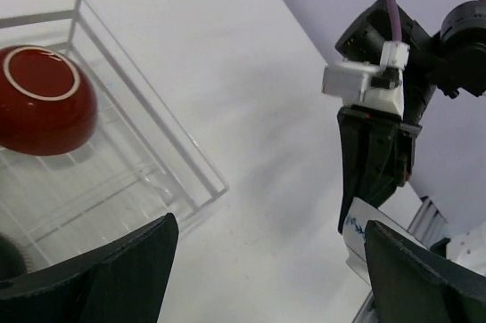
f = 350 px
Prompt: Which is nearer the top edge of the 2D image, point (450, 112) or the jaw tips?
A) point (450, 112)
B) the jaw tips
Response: A

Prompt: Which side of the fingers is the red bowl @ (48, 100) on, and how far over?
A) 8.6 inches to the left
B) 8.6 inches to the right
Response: A

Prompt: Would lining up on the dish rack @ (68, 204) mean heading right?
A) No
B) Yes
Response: A

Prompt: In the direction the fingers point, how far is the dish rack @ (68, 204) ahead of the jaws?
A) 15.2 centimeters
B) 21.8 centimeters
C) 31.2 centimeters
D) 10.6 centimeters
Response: A

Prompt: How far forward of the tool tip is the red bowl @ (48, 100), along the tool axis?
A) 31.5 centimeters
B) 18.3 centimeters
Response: B

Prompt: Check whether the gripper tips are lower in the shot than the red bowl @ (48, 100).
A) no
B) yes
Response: B

